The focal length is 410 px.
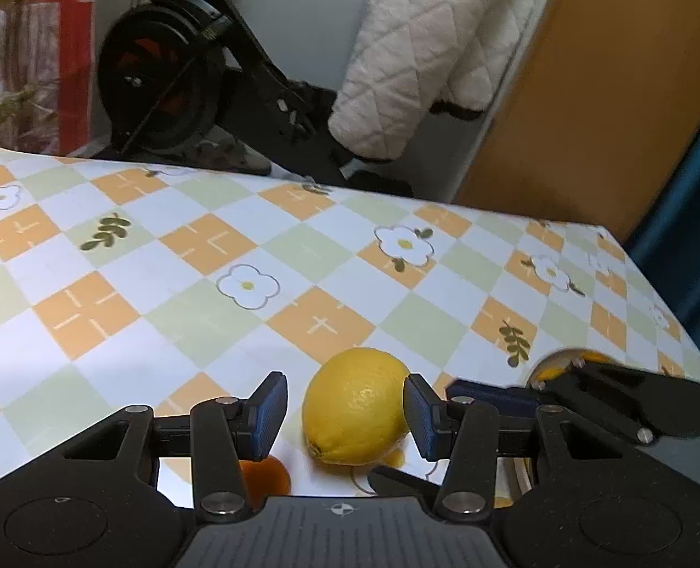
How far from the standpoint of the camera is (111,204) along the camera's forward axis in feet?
0.959

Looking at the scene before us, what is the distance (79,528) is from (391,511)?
0.049 m

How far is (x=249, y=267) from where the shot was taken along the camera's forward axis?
290 mm

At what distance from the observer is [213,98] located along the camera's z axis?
956mm

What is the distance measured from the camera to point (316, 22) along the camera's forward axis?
1.032m

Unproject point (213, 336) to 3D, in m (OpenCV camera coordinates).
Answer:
(-0.083, 0.032, 0.239)

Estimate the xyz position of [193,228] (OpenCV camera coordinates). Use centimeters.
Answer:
(-12.1, -4.3, 30.1)

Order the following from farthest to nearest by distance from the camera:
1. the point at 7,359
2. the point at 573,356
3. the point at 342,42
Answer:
the point at 342,42 > the point at 573,356 > the point at 7,359

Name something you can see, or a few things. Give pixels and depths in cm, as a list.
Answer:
- big yellow lemon (355, 405): 17.8 cm
- fruit bowl (553, 359): 27.2 cm
- white quilted coat (423, 52): 61.3 cm
- exercise bike (171, 79): 91.7 cm
- checked tablecloth (242, 243): 30.5 cm
- small orange (265, 479): 15.9 cm

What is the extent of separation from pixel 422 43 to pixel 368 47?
10.6 centimetres

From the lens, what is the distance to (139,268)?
25.6 centimetres

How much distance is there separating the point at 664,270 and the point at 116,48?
1.414 meters

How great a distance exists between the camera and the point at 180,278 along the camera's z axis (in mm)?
262

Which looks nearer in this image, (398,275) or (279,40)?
(398,275)

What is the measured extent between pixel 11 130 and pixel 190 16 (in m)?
0.512

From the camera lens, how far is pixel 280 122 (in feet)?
3.129

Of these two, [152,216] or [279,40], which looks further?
[279,40]

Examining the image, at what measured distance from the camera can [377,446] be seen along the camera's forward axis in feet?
0.591
